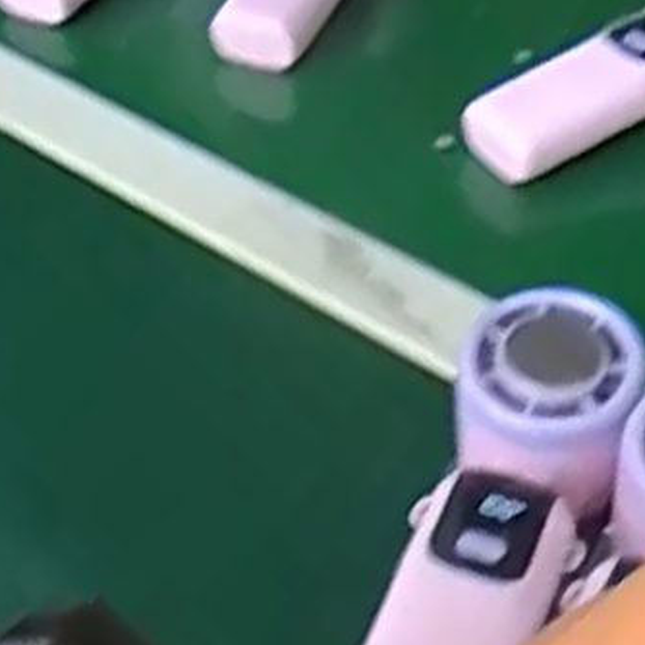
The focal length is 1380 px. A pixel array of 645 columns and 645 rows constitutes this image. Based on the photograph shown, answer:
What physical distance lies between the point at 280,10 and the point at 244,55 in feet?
0.093

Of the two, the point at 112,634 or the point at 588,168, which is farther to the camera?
the point at 588,168

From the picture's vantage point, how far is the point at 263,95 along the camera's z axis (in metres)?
0.653

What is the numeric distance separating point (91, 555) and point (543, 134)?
10.35 inches

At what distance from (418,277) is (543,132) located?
0.294 ft

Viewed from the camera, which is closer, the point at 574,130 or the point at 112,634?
the point at 112,634

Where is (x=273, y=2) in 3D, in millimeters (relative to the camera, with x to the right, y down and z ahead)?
(-23, -149, 647)

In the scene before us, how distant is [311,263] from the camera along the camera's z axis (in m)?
0.552

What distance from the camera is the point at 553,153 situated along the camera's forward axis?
56.3cm

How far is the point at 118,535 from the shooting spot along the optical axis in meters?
0.601

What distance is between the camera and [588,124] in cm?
57.0

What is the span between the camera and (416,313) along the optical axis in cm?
51.1

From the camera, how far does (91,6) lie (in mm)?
696

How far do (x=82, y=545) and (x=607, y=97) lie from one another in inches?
11.54

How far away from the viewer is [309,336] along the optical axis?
2.027 feet

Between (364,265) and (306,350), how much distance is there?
0.095 meters

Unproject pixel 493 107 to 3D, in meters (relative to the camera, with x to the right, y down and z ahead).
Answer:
(0.072, -0.090, 0.577)

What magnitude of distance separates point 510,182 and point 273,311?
0.395 ft

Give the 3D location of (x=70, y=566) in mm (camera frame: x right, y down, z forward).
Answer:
(-109, 105, 595)

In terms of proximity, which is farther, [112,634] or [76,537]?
[76,537]

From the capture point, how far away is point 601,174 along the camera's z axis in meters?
0.596
